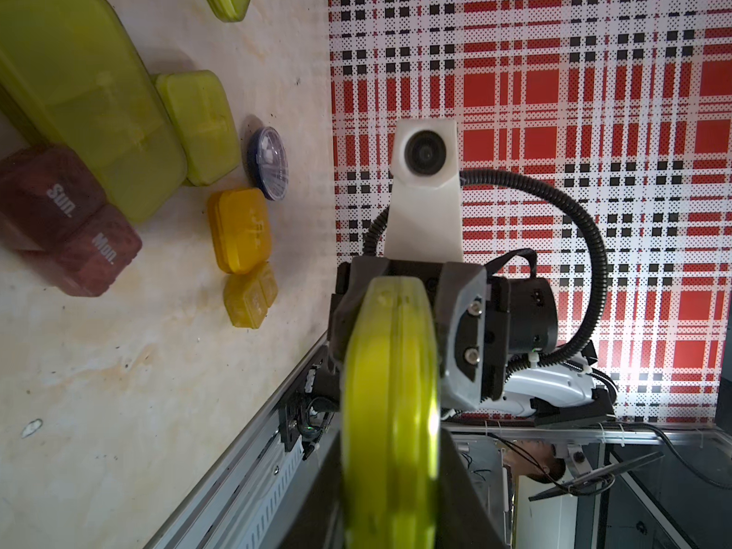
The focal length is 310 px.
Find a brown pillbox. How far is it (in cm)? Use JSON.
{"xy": [52, 216], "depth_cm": 13.0}
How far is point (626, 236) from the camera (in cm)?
72.4
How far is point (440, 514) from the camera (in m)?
0.067
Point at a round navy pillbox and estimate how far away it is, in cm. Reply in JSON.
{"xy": [269, 161], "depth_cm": 34.2}
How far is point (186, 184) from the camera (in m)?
0.228
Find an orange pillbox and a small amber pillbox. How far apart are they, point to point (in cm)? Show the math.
Orange pillbox: pixel (240, 230), depth ≈ 27.7 cm
Small amber pillbox: pixel (249, 295), depth ≈ 29.0 cm
Gap across the image ≈ 5.5 cm
Depth gap = 29.0 - 27.7 = 1.3 cm
Total distance = √(gap across the image² + depth gap²) = √(5.5² + 1.3²) = 5.7 cm
